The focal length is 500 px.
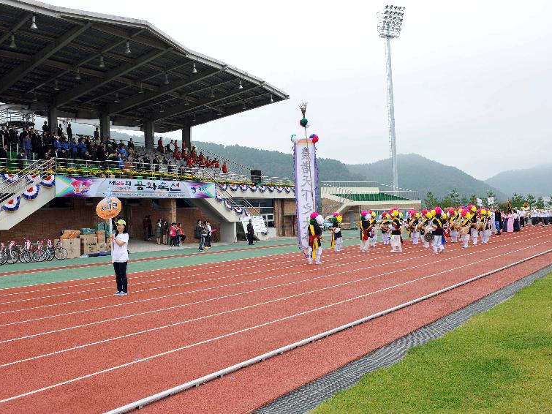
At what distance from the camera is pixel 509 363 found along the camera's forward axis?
5.70m

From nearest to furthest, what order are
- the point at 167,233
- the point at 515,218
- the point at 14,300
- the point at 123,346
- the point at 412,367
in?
the point at 412,367, the point at 123,346, the point at 14,300, the point at 167,233, the point at 515,218

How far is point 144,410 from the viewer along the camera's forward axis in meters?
4.89

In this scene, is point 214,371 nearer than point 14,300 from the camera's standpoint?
Yes

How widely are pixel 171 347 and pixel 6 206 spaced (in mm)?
17615

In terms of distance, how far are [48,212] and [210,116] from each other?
2004cm

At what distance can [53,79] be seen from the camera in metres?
30.4

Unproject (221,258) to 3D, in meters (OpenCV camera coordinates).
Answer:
(-2.37, 2.25, 21.83)

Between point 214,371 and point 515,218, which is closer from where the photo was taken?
point 214,371

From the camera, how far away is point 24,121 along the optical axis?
34.8m

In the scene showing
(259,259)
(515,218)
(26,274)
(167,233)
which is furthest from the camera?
(515,218)

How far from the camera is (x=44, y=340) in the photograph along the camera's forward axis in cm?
789

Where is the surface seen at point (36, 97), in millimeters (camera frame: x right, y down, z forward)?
(-16440, -7492, 34154)

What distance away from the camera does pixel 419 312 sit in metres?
9.07

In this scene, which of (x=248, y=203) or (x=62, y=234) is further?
(x=248, y=203)

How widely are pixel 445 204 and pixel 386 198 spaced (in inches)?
863

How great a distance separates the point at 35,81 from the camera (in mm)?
31193

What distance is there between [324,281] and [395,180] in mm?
43337

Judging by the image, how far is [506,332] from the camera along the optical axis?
7.04 m

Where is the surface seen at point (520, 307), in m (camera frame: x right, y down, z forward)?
(4.27, 1.75, 8.74)

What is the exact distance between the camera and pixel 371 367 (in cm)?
603

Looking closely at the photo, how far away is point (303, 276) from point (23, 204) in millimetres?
14485

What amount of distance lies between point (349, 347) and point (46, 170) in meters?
21.6
